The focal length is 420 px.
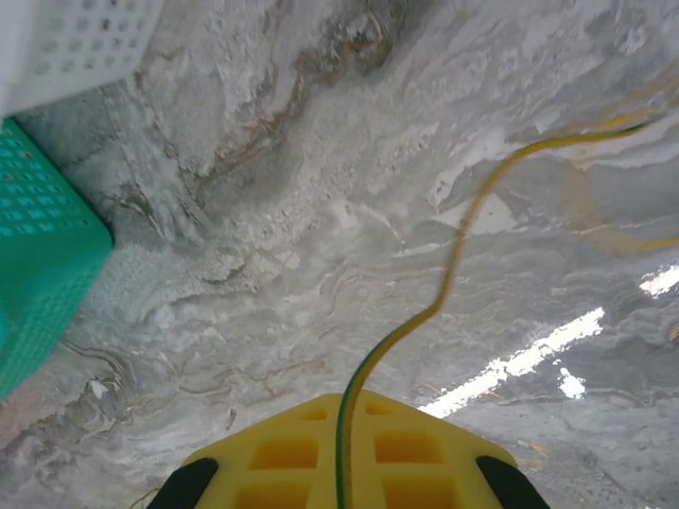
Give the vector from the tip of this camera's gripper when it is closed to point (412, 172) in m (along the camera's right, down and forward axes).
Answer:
(0.034, -0.076, 0.111)

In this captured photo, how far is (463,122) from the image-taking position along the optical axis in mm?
188

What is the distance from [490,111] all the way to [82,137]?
267mm

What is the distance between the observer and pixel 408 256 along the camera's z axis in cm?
21.8

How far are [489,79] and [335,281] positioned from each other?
0.426ft

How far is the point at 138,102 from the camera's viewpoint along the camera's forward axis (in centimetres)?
25.7

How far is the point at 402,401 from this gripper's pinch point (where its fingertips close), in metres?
0.17

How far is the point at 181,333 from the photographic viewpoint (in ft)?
1.00

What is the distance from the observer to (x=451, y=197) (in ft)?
0.66

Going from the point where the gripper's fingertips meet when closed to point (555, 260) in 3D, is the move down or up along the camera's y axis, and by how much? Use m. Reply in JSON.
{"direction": "up", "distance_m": 0.033}

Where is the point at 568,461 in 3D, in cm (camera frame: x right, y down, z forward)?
(12.1, 11.0, 21.9)

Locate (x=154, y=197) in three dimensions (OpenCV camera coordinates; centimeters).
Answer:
(-12.5, -3.8, 27.6)

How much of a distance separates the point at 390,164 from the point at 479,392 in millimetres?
133

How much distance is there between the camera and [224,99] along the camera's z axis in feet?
0.76

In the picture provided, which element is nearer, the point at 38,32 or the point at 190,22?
the point at 38,32

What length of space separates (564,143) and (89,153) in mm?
294

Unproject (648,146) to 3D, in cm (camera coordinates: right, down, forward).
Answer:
(12.3, -4.3, 16.4)

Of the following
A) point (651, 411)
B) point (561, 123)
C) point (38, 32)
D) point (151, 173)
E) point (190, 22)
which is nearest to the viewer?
point (38, 32)

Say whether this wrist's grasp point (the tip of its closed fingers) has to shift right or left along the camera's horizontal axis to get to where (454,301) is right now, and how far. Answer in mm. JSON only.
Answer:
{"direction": "right", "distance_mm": 58}

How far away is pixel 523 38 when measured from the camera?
0.556 ft

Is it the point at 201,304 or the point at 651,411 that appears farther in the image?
the point at 201,304

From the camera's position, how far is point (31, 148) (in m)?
0.29

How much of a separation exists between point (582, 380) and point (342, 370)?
0.13m

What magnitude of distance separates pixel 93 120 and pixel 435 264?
0.796 feet

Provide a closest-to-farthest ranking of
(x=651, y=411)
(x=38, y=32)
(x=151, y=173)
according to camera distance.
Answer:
(x=38, y=32), (x=651, y=411), (x=151, y=173)

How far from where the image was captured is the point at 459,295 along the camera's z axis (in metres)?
0.21
